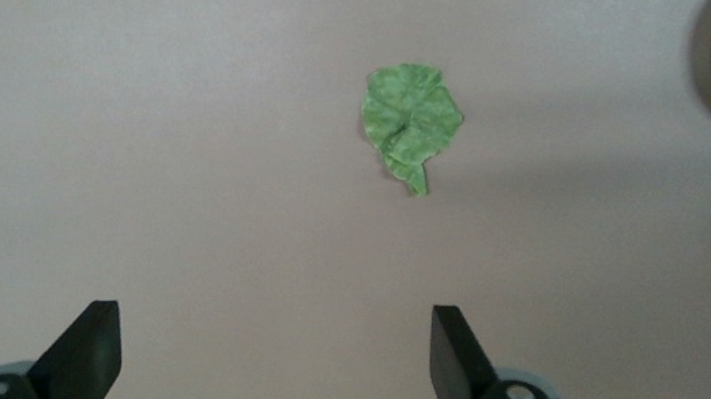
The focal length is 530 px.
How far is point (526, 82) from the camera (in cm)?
58.5
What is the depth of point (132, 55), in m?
0.620
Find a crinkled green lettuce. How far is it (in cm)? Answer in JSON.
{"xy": [410, 113], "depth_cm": 59.3}
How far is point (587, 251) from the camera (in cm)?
60.2
